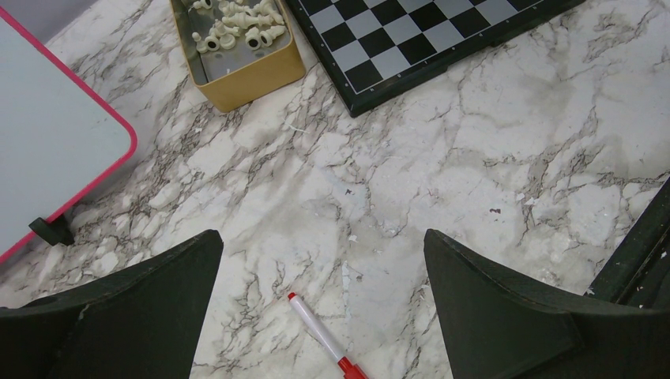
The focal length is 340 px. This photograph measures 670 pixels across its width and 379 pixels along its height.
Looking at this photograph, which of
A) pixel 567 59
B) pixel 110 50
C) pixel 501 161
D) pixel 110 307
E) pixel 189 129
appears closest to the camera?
pixel 110 307

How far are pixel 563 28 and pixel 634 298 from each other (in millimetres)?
273

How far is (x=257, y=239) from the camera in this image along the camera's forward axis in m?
0.340

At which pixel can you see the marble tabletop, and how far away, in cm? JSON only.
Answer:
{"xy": [474, 158], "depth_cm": 32.9}

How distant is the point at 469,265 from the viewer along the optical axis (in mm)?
100

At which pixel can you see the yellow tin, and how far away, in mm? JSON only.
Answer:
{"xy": [252, 76], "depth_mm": 362}

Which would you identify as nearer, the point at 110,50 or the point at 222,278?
the point at 222,278

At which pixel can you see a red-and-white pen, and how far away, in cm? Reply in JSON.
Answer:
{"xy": [325, 335], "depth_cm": 29.5}

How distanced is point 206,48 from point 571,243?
1.466 feet

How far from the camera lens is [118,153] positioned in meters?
0.358

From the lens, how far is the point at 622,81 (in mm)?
328

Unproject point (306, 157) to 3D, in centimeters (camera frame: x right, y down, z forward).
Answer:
(-3.4, -3.8, 36.0)

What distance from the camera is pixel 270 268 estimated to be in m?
0.328

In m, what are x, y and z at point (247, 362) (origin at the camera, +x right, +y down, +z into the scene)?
(-0.081, 0.150, 0.303)

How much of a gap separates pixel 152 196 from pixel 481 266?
1.221ft

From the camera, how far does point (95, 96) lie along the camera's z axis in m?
0.336

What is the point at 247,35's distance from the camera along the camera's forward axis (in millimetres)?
415

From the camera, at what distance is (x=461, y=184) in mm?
323

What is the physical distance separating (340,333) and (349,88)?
24.1cm

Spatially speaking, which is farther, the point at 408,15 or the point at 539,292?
the point at 408,15
